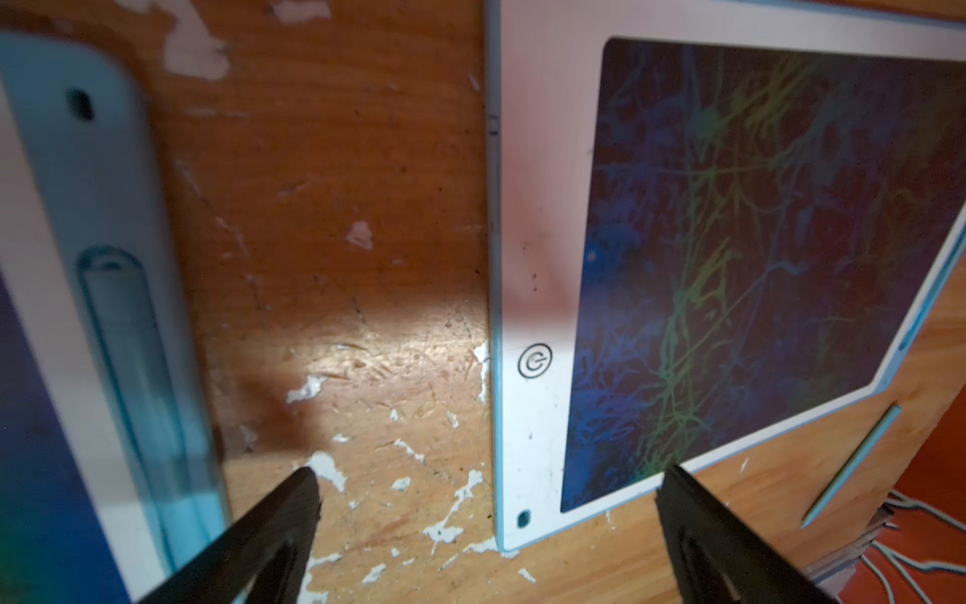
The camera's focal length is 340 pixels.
What is the two-direction offset between the gripper axis and the tablet at [726, 160]? A rough figure will do.
right: 8 centimetres, then up: 7 centimetres

Sideways move to line up with the blue stylus at [880, 431], please. A rough figure will do.
right: 32 centimetres

Camera distance of the tablet at [726, 160]? A rough figure will do.
roughly 11 centimetres

